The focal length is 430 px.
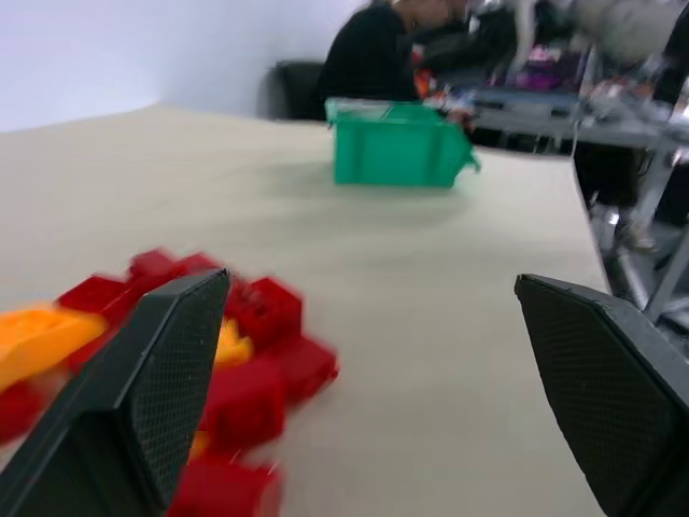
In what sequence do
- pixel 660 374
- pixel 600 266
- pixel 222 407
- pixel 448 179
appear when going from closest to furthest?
pixel 660 374
pixel 222 407
pixel 600 266
pixel 448 179

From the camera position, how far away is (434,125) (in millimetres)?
428

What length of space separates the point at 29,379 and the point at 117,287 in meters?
0.06

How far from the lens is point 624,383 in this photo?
6.5 centimetres

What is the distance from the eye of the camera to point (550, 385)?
88mm

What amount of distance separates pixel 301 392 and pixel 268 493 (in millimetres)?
58

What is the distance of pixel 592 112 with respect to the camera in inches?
45.15

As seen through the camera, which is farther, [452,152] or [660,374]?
[452,152]

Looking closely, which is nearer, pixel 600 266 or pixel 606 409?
pixel 606 409

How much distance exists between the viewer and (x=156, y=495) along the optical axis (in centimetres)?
6.4

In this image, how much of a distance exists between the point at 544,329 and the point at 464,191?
400 mm

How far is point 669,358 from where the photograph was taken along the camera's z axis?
6.4 centimetres

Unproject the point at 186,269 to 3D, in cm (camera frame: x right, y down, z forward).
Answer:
(-8.9, 0.6, 24.0)

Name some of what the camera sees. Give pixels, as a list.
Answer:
- dark-clothed person (371,60)

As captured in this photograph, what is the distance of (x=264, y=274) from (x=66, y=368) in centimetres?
13.7

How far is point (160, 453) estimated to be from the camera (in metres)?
0.07

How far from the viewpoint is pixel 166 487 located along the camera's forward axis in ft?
0.22

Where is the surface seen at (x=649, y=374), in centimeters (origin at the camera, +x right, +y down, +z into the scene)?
(4.5, 1.7, 6.1)
